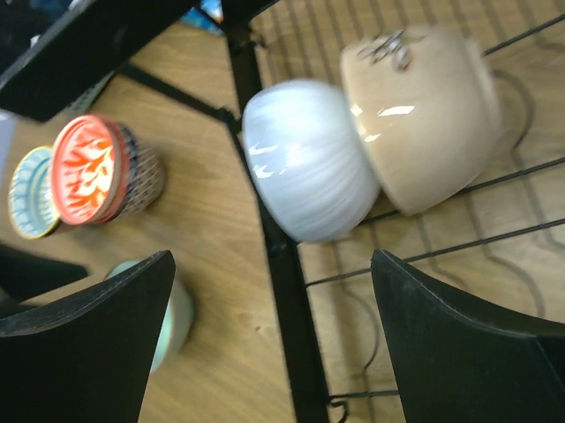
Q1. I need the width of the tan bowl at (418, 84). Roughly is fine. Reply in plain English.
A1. Around 71 mm, I'd say.

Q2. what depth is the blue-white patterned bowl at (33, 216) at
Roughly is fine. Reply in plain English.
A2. Looks like 478 mm.

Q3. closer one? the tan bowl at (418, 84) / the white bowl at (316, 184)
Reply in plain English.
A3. The closer one is the tan bowl.

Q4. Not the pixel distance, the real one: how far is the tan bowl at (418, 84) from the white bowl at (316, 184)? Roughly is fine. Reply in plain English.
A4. 74 mm

